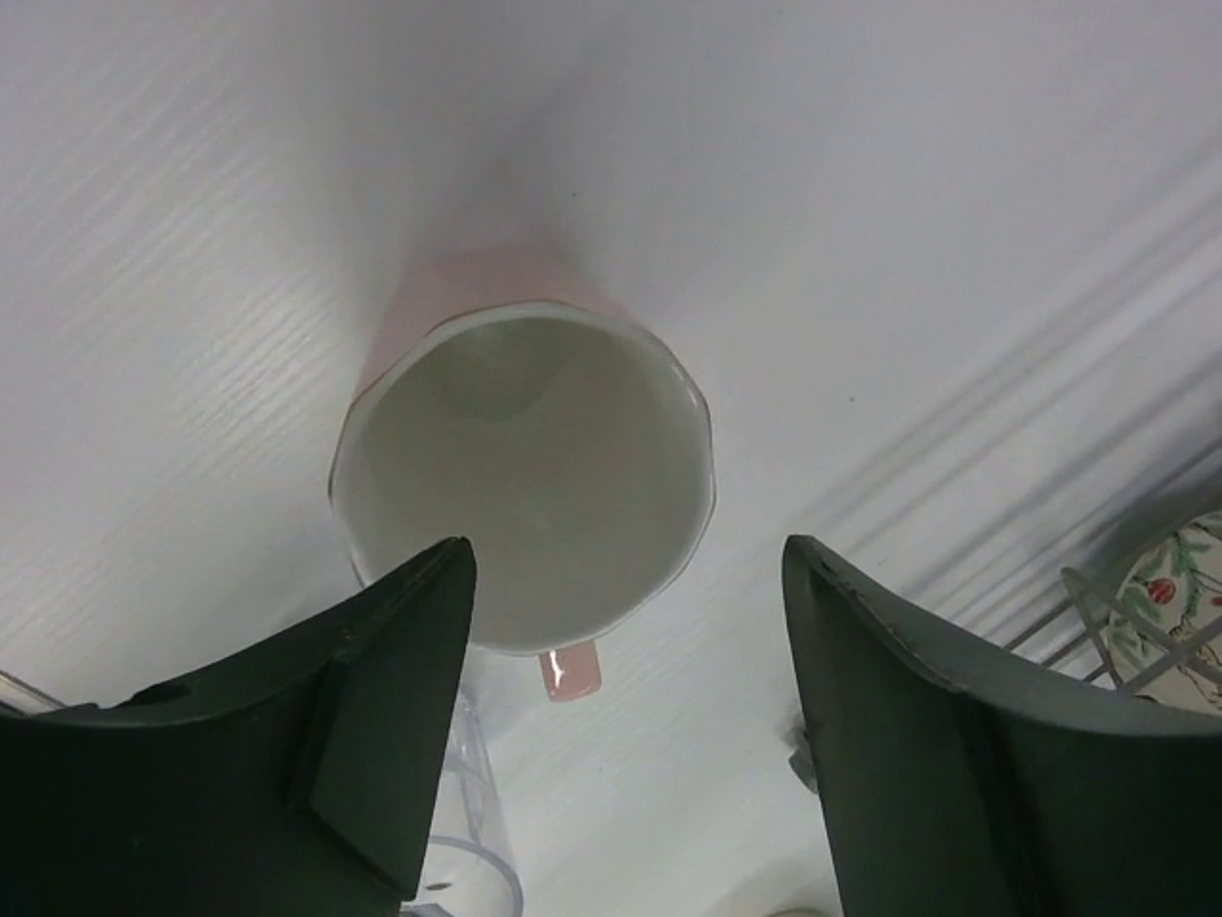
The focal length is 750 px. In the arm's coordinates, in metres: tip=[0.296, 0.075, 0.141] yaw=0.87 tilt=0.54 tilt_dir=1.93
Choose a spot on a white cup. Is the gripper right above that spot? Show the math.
White cup: at (524, 421)
Going straight down, the gripper lands at: (531, 383)
Gap right in the image ≈ -0.003 m
Gap up in the image ≈ -0.013 m
Image right, in the arm's axes = (cos(yaw), sin(yaw)) = (cos(0.87), sin(0.87)) = (0.645, 0.764)
Image up, in the arm's axes = (-sin(yaw), cos(yaw)) = (-0.764, 0.645)
Move = gap right · image right + gap up · image up = -0.003 · (0.645, 0.764) + (-0.013) · (-0.764, 0.645) = (0.008, -0.011) m
Goal = tip + move = (0.296, 0.075) + (0.008, -0.011) = (0.304, 0.064) m
Distance to move = √(0.008² + (-0.011)²) = 0.014 m
Lined up (within 0.02 m)? 0.014 < 0.02, so yes
